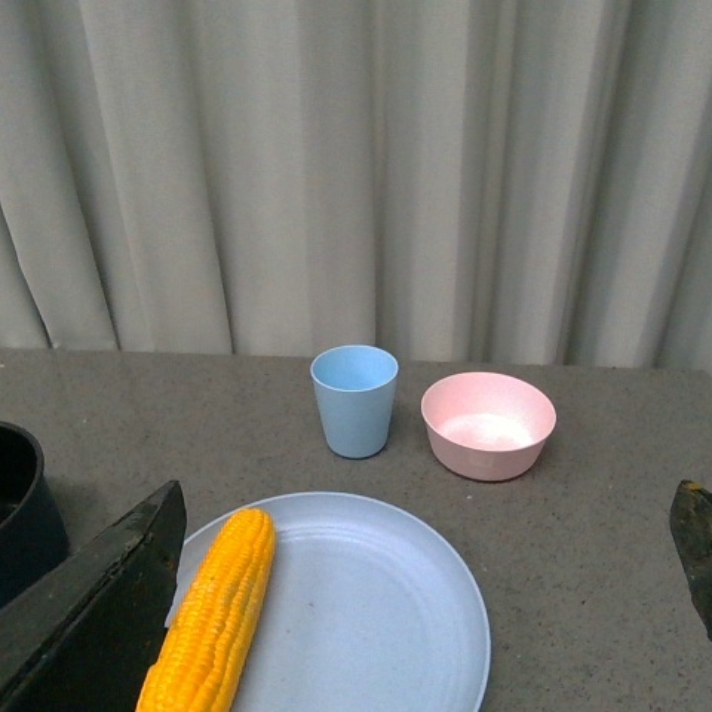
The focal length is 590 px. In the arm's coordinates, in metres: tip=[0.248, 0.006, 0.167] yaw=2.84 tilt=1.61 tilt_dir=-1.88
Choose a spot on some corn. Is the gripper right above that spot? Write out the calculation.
Corn: at (195, 674)
Where the gripper would land: below the picture
Gap right in the picture ≈ -0.105 m
Gap up in the picture ≈ 0.117 m
Picture right, in the arm's axes = (cos(yaw), sin(yaw)) = (cos(2.84), sin(2.84)) = (-0.955, 0.297)
Picture up, in the arm's axes = (-sin(yaw), cos(yaw)) = (-0.297, -0.955)
Move = gap right × picture right + gap up × picture up = -0.105 × (-0.955, 0.297) + 0.117 × (-0.297, -0.955) = (0.066, -0.143) m
Target = tip + move = (0.248, 0.006) + (0.066, -0.143) = (0.314, -0.137) m
Length of the move = √(0.066² + (-0.143)²) = 0.157 m
Lined up (within 0.02 m)? 0.157 ≥ 0.02, so no
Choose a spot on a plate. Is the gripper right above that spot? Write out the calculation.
Plate: at (373, 623)
Where the gripper would land: below the picture
Gap right in the picture ≈ -0.012 m
Gap up in the picture ≈ 0.184 m
Picture right, in the arm's axes = (cos(yaw), sin(yaw)) = (cos(2.84), sin(2.84)) = (-0.955, 0.297)
Picture up, in the arm's axes = (-sin(yaw), cos(yaw)) = (-0.297, -0.955)
Move = gap right × picture right + gap up × picture up = -0.012 × (-0.955, 0.297) + 0.184 × (-0.297, -0.955) = (-0.043, -0.179) m
Target = tip + move = (0.248, 0.006) + (-0.043, -0.179) = (0.205, -0.173) m
Length of the move = √((-0.043)² + (-0.179)²) = 0.184 m
Lined up (within 0.02 m)? 0.184 ≥ 0.02, so no
